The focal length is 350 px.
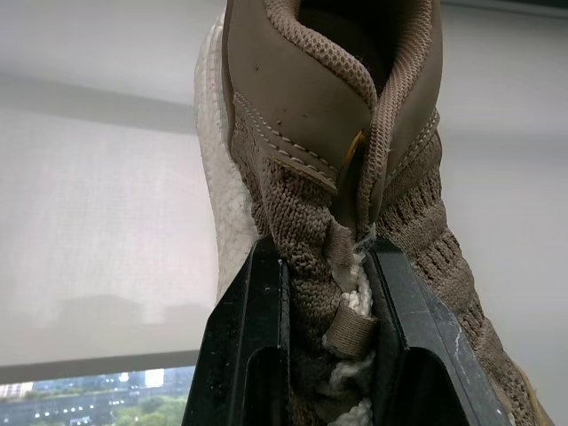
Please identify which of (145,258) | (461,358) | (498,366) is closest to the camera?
(461,358)

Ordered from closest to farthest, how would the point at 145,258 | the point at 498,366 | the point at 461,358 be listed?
the point at 461,358 < the point at 498,366 < the point at 145,258

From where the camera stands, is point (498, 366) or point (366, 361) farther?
point (498, 366)

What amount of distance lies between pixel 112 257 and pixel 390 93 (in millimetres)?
688

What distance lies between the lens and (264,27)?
70 millimetres

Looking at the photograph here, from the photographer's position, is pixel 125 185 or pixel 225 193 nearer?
pixel 225 193

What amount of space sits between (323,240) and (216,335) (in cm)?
2.7

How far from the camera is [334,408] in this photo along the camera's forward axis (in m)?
0.076

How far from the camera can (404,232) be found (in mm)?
102

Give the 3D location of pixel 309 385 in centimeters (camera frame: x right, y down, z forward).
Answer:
(0.6, 3.8, 7.7)

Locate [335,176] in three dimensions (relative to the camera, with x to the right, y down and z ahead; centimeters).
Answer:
(1.0, -0.7, 7.0)

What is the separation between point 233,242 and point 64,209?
68.8 centimetres

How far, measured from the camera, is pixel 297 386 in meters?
0.078

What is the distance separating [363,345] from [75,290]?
0.695 m

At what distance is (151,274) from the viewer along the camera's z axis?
66.3 centimetres

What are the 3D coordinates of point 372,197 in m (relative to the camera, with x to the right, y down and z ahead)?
(0.018, -0.003, 0.072)

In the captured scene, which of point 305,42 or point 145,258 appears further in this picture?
point 145,258

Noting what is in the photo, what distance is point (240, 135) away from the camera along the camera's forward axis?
0.094m

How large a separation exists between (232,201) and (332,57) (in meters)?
0.060

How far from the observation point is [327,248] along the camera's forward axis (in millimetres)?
72

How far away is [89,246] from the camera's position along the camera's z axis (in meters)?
0.654

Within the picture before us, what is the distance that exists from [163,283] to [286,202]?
2.134 ft

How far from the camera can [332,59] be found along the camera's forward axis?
62mm
